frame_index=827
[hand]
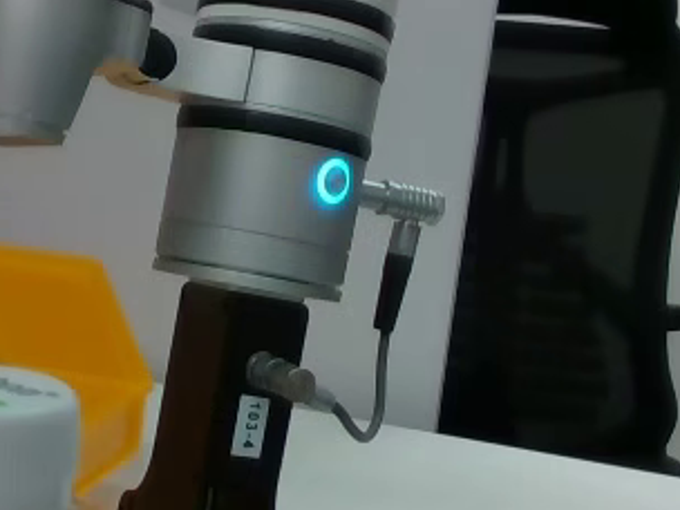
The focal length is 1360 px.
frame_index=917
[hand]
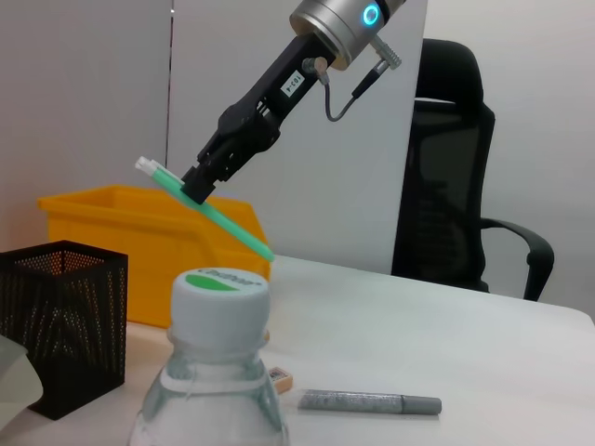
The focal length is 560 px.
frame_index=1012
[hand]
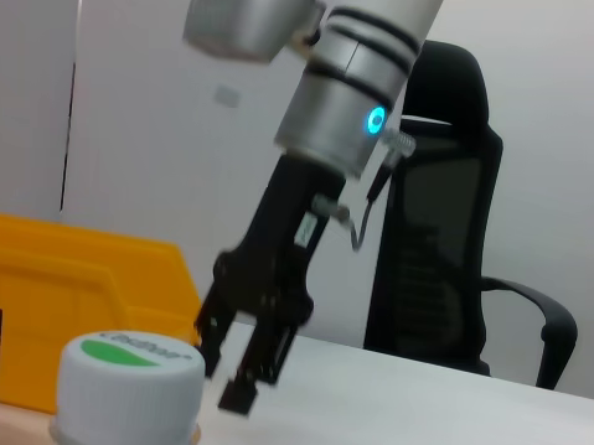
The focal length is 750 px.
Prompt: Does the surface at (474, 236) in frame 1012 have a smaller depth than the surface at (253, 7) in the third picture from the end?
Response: Nope.

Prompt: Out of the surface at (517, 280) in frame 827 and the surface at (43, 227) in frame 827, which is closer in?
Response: The surface at (43, 227) in frame 827.

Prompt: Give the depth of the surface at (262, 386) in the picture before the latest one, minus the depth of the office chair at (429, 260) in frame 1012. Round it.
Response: -170cm.

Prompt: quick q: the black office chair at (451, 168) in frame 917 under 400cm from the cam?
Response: Yep.

